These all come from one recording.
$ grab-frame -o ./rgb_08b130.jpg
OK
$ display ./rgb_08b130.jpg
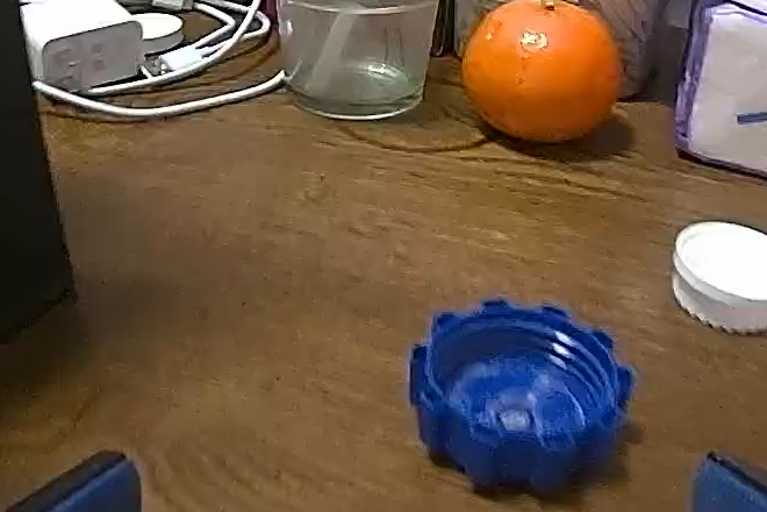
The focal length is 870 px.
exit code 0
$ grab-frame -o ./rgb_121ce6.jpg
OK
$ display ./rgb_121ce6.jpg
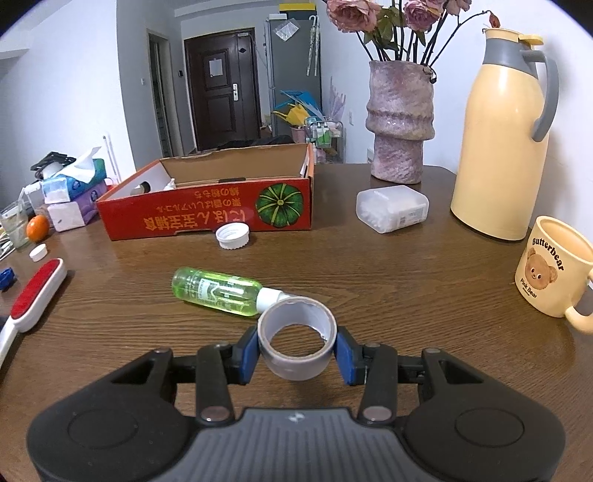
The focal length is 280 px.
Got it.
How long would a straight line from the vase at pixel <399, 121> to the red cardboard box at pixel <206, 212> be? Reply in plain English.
Straight line: 0.366 m.
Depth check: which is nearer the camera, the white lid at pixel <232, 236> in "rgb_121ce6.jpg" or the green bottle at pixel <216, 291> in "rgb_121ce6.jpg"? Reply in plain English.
Should be the green bottle.
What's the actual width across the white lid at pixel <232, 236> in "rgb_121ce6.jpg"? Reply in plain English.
About 0.043 m.
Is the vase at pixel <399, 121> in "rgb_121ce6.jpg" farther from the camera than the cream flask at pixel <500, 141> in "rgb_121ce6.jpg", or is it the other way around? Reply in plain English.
The vase, it's more distant.
